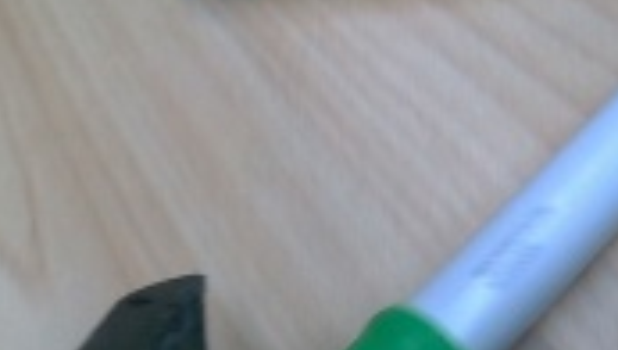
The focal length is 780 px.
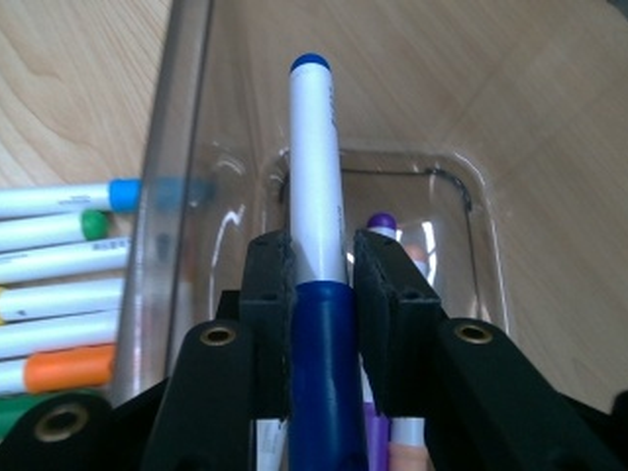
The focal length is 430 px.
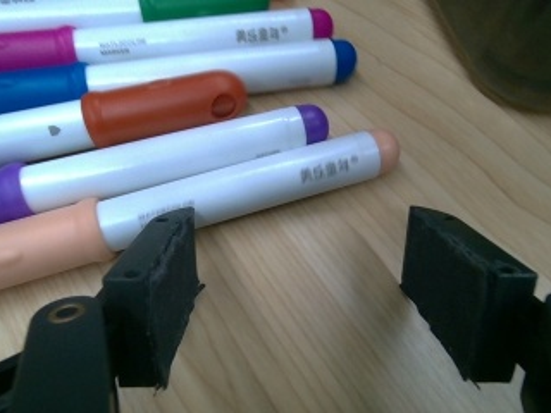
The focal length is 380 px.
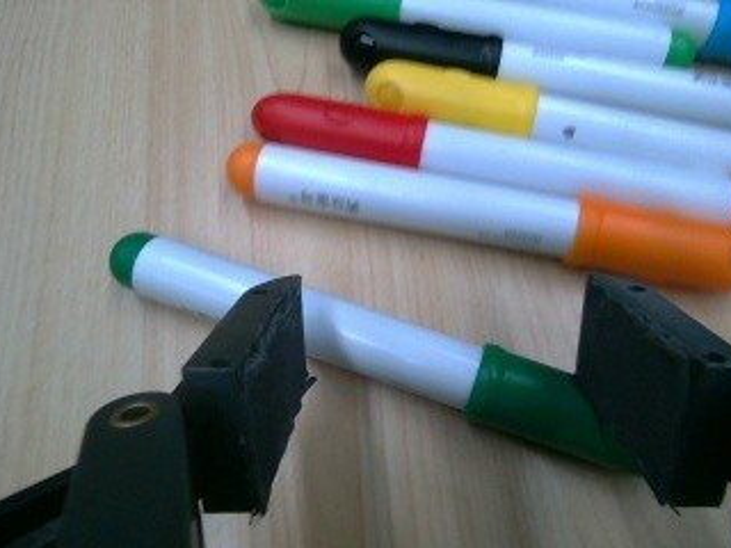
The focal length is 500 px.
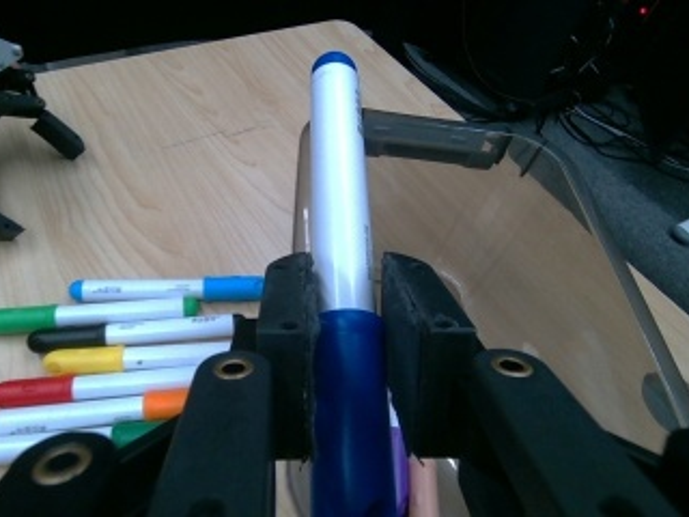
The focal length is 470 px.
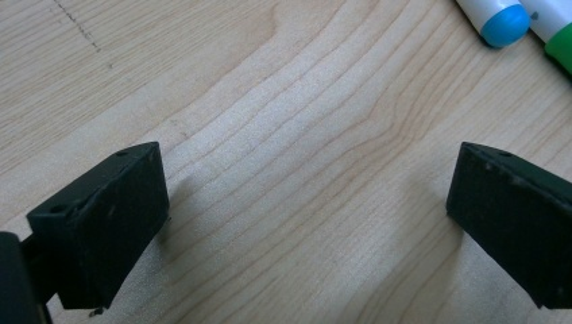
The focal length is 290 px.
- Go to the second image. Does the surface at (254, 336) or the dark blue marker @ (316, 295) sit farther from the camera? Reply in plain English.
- The dark blue marker @ (316, 295) is farther.
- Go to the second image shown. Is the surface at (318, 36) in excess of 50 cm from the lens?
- nope
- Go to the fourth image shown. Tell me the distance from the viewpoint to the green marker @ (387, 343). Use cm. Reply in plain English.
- About 10.8 cm from the camera.
